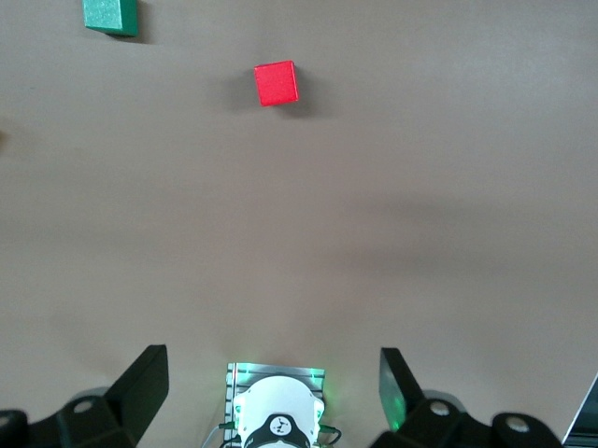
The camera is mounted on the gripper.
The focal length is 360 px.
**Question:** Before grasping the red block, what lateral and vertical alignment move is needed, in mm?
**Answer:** 21 mm to the left, 217 mm up

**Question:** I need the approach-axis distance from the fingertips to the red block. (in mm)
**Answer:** 343 mm

